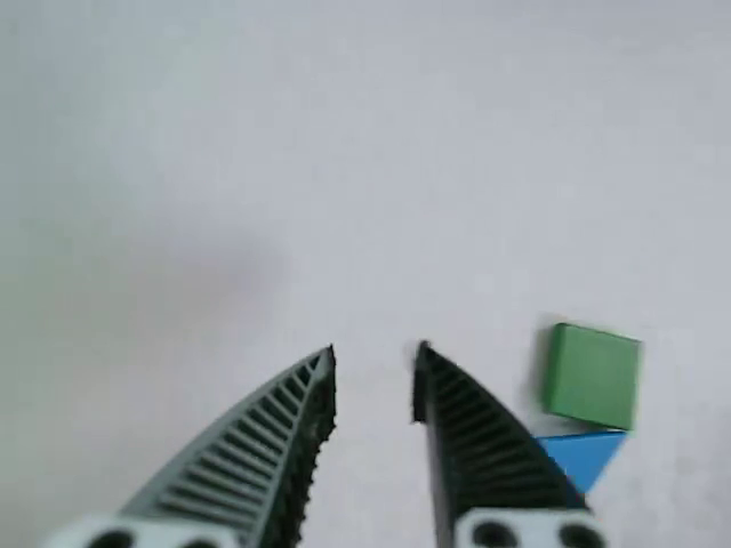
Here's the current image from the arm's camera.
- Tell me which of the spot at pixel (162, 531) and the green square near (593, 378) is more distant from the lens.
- That would be the green square near (593, 378).
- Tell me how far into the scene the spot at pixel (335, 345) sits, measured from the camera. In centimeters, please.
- Roughly 20.0 cm.
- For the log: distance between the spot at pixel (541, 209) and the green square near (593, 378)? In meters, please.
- Just about 0.074 m.
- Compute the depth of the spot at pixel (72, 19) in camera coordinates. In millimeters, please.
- About 220 mm.
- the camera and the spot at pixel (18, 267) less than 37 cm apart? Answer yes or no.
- Yes
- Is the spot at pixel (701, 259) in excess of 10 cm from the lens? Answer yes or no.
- Yes
